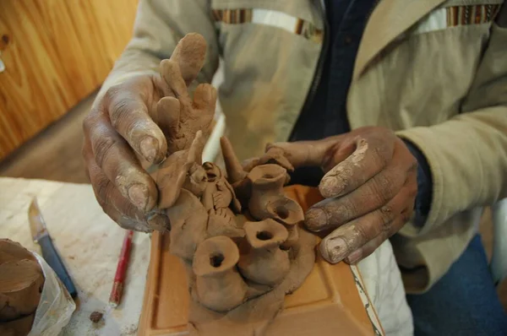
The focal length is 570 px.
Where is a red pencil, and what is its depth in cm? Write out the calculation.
Pixel: (121, 271)
Edges: (113, 306), (129, 230)
Size in the image = sqrt((129 - 113)^2 + (306 - 230)^2) = 78 px
Real size: about 8.2 cm
Depth = focal length * real size / size in the image = 570 * 8.2 / 78 = 59.9 cm
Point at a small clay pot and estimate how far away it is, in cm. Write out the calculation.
Pixel: (218, 274)
Edges: (213, 237), (224, 311)
Size in the image = sqrt((224 - 213)^2 + (311 - 237)^2) = 75 px
Real size: about 5.3 cm
Depth = focal length * real size / size in the image = 570 * 5.3 / 75 = 40.3 cm
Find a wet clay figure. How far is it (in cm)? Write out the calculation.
Pixel: (178, 96)
Edges: (181, 149), (189, 34)
Size in the image = sqrt((189 - 181)^2 + (149 - 34)^2) = 115 px
Real size: about 9.6 cm
Depth = focal length * real size / size in the image = 570 * 9.6 / 115 = 47.6 cm
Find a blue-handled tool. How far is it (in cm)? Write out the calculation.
Pixel: (48, 246)
Edges: (29, 204), (73, 297)
Size in the image = sqrt((73 - 29)^2 + (297 - 204)^2) = 103 px
Real size: about 11.2 cm
Depth = focal length * real size / size in the image = 570 * 11.2 / 103 = 62.0 cm
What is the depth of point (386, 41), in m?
0.575
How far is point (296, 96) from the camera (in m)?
0.645
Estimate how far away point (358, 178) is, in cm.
48.1
